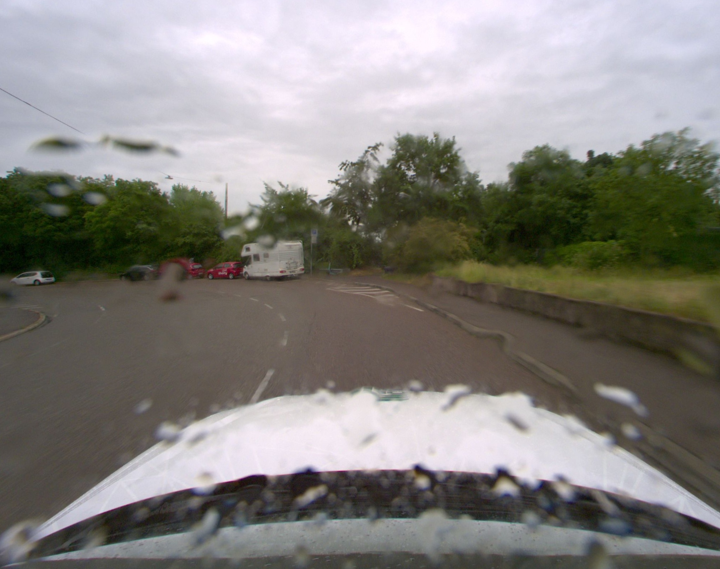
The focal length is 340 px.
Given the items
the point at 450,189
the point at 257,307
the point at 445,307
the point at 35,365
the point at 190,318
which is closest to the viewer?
the point at 35,365

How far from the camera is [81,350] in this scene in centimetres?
784

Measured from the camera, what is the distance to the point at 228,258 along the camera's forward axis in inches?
1369

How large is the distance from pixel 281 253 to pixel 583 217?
20731 millimetres

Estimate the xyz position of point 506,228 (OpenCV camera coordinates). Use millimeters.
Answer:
(11014, -4167, 25142)

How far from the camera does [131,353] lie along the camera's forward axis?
7133 millimetres

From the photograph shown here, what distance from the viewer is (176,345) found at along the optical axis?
25.0 feet

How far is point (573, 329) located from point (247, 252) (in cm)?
2581

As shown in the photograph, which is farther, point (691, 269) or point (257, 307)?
point (691, 269)

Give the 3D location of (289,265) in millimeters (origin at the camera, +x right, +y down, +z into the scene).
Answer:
(-5209, -1489, 26176)

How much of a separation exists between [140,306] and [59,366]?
11.6 m

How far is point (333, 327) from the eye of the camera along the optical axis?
818 cm

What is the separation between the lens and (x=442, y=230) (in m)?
17.5

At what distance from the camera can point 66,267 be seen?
41467 mm

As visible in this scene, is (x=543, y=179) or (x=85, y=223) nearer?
(x=543, y=179)

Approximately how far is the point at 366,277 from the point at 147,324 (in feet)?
48.0

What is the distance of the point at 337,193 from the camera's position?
3327cm

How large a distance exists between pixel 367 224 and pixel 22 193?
3810cm

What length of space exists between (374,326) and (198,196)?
70977 millimetres

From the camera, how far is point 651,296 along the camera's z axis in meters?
5.24

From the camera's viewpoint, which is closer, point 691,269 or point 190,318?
point 190,318

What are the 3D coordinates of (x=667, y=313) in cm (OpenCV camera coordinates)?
(438, 41, 475)

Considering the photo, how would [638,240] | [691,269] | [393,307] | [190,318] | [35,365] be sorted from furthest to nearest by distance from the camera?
[638,240]
[691,269]
[190,318]
[393,307]
[35,365]
